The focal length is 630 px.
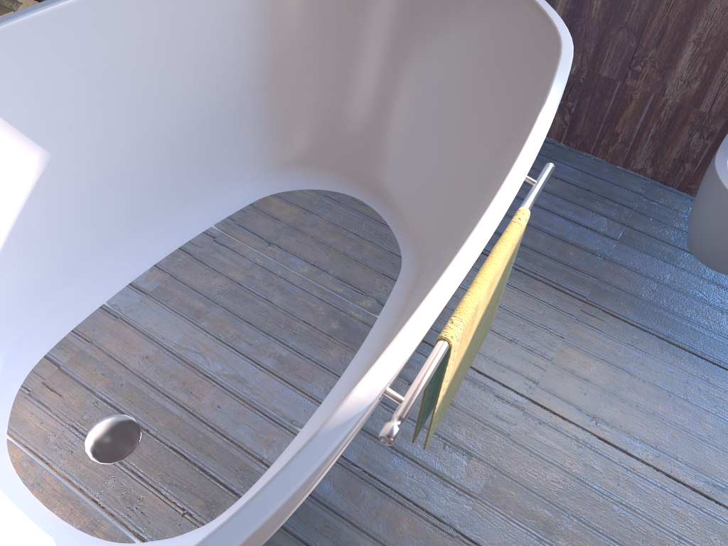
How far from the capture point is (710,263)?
73.4 inches

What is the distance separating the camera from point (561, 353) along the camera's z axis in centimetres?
167

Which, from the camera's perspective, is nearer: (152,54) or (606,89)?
(152,54)

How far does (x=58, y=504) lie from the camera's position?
1.33 metres

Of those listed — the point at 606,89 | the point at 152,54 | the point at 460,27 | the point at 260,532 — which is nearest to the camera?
the point at 260,532

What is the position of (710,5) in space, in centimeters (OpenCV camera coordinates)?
(98, -76, 178)

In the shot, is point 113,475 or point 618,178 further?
point 618,178

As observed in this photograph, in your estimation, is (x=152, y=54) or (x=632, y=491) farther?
(x=152, y=54)

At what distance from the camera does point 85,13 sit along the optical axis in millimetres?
1489

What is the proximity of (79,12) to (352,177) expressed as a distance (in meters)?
0.91

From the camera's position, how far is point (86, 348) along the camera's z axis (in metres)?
1.59

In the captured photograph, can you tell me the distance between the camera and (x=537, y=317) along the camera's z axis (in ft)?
5.72

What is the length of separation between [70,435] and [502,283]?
1020 millimetres

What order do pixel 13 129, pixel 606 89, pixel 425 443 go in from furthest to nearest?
pixel 606 89
pixel 13 129
pixel 425 443

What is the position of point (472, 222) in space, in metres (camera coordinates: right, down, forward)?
(0.25, -0.12, 1.47)

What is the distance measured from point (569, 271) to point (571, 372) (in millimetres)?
362

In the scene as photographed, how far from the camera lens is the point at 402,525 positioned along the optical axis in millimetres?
1341

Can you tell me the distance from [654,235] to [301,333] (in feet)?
3.84

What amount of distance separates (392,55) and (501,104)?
44 centimetres

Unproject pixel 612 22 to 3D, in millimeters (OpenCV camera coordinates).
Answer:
(772, -778, 1958)

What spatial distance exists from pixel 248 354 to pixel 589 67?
4.75ft

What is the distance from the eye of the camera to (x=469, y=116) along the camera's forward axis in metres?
1.80

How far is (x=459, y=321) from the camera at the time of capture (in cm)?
100
